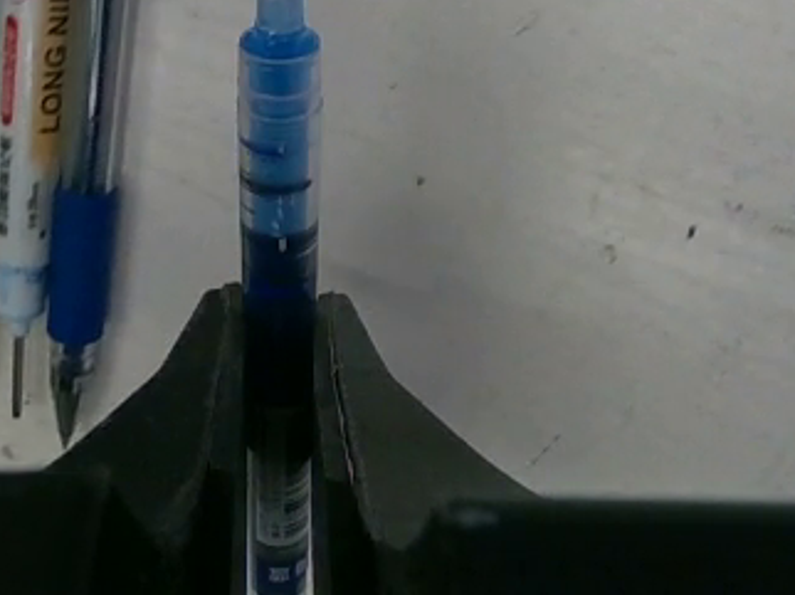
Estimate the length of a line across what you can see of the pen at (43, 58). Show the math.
Actual size ≈ 1.1 cm
Opposite edges: (2, 56), (66, 60)
Apparent size = sqrt((66 - 2)^2 + (60 - 56)^2) = 64 px
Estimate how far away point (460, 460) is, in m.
0.086
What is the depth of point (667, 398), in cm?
17.0
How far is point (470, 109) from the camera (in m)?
0.160
